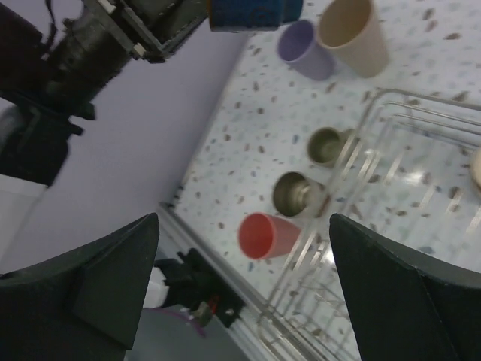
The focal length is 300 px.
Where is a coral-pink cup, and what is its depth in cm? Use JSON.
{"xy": [267, 236], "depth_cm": 53.0}
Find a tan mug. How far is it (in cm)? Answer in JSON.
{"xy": [348, 31], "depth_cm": 47.8}
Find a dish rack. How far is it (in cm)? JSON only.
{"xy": [401, 180], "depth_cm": 45.4}
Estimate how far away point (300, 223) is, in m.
0.55
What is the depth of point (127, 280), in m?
0.11
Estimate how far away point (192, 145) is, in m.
0.82
